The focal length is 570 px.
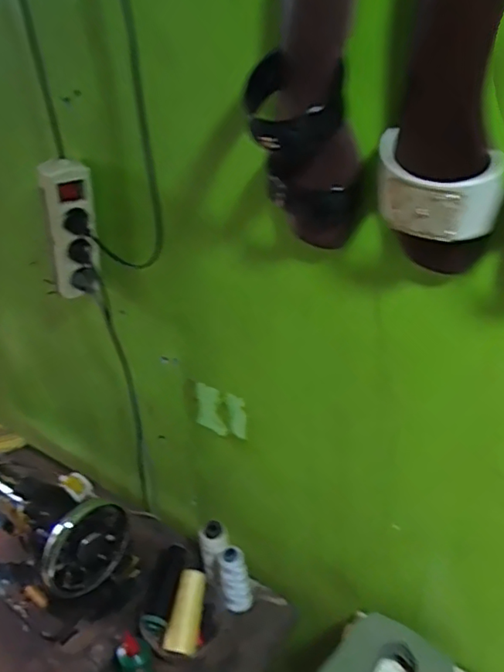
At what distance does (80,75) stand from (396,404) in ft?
1.65

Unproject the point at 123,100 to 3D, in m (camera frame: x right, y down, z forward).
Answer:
(-0.141, -0.256, 0.633)

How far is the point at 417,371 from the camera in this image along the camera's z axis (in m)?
0.58

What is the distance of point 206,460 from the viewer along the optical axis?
35.76 inches

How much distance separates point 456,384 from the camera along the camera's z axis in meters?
0.55

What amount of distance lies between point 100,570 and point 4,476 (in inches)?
8.16

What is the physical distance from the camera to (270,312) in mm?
687

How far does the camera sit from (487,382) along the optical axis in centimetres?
53.3

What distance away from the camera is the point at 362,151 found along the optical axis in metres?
0.49

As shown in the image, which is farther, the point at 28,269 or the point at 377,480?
the point at 28,269

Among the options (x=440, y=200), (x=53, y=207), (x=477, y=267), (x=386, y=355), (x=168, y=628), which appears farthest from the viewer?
(x=168, y=628)

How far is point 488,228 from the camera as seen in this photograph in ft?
1.44

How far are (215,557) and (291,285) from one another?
450mm

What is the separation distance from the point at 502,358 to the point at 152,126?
0.38 metres

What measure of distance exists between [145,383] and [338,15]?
60.4 cm

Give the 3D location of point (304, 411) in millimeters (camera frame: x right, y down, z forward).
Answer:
(68, 99, 752)

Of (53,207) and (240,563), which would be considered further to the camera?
(240,563)

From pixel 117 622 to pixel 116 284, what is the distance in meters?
0.50

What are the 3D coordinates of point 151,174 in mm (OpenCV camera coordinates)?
(-101, -160, 575)

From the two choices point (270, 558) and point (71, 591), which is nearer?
point (71, 591)

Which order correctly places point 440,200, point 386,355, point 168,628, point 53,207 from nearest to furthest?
point 440,200, point 386,355, point 53,207, point 168,628

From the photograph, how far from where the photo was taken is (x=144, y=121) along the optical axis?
544 millimetres

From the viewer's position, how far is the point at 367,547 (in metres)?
0.77
